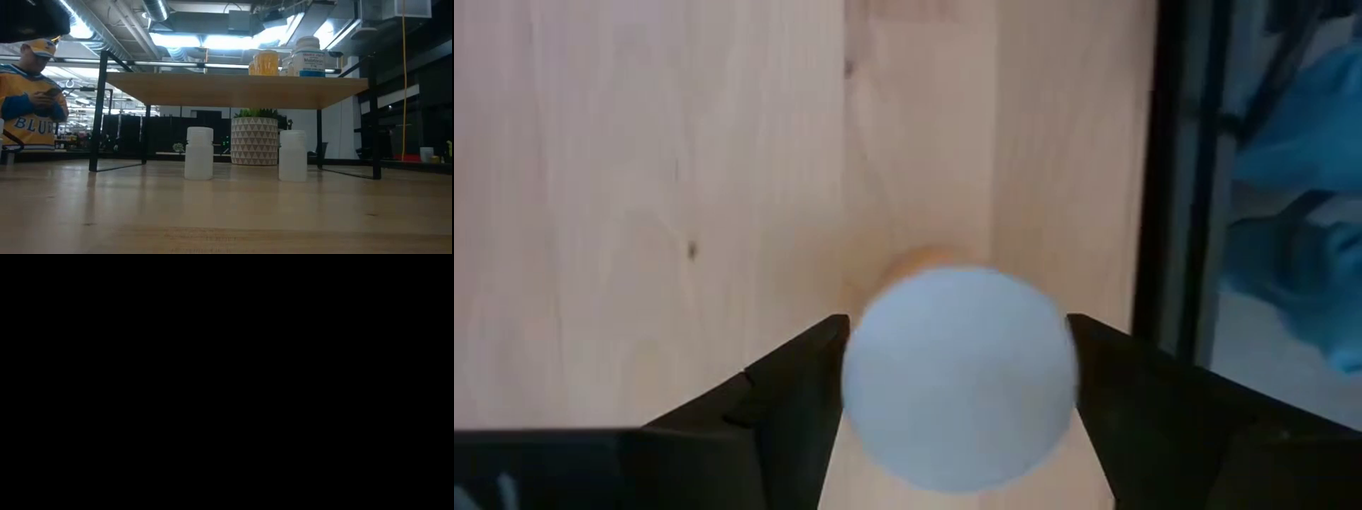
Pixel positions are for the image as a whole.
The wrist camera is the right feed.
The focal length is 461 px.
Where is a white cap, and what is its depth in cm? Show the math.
Location: (958, 374)
Edge pixels: (852, 334), (1068, 424)
Size in pixels = sqrt((1068 - 852)^2 + (424 - 334)^2) = 234 px
Physical size: about 4.3 cm
Distance from the camera = focal length * physical size / size in pixels = 461 * 4.3 / 234 = 8.5 cm
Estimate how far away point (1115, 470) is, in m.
0.082
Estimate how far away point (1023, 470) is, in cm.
8.5
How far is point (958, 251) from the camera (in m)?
0.148
